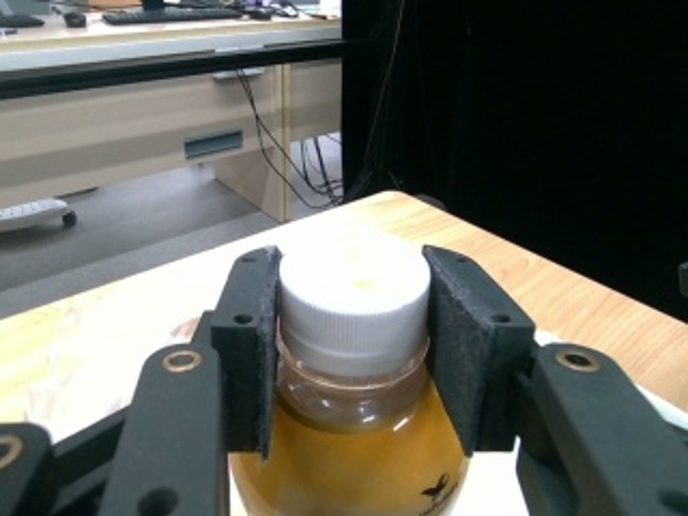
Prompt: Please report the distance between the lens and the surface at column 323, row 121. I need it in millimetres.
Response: 1814 mm.

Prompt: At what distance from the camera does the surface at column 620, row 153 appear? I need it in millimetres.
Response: 1249 mm.

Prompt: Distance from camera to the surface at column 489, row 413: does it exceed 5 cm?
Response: Yes.

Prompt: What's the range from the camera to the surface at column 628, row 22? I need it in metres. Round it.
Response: 1.14 m.

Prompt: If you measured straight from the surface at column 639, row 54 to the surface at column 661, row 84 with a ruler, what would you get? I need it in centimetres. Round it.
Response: 9 cm.

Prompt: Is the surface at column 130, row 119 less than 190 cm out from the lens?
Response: Yes.

